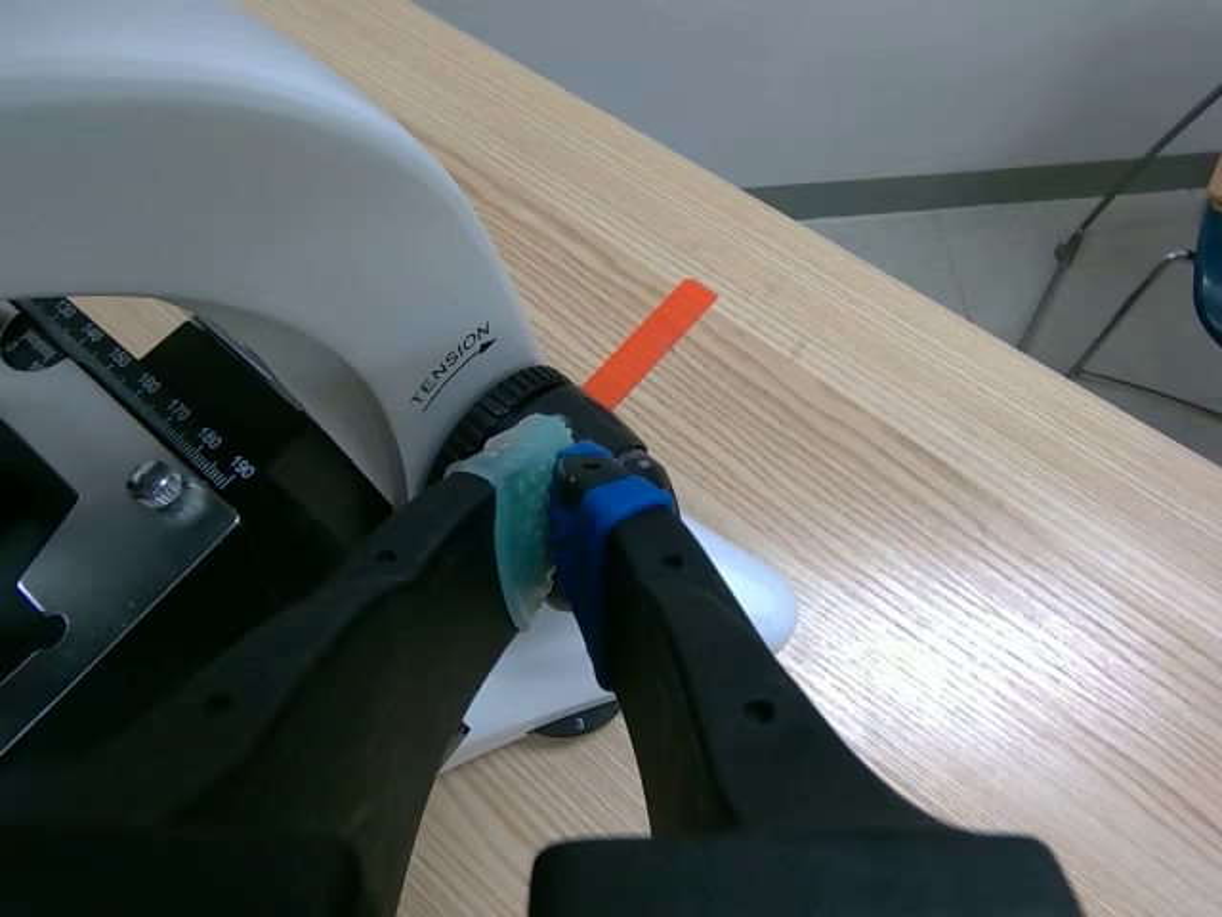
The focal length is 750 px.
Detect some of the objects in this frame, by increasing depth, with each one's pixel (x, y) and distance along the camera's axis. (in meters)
- orange tape strip: [690, 300], 0.398 m
- chair: [1066, 251], 1.430 m

